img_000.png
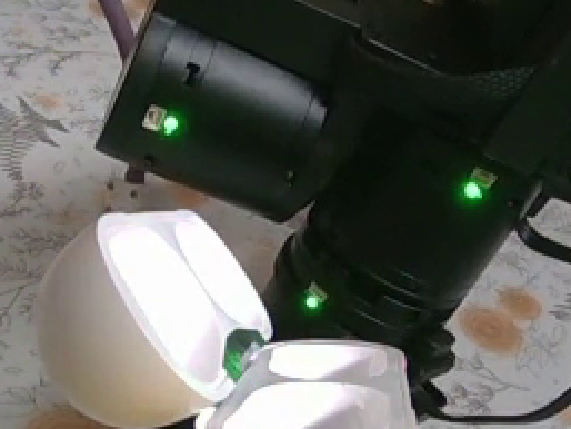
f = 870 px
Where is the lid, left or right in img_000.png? left
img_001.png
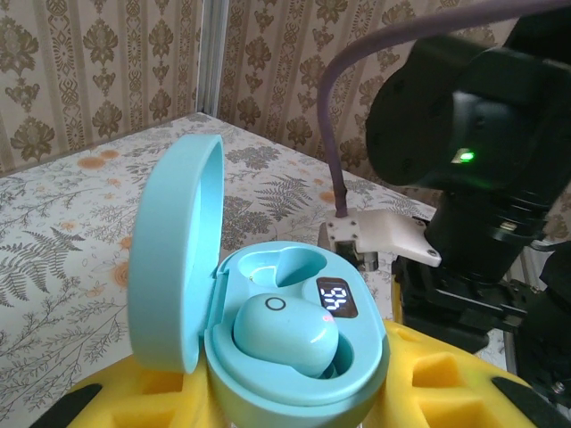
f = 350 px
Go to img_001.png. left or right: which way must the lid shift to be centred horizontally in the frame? right
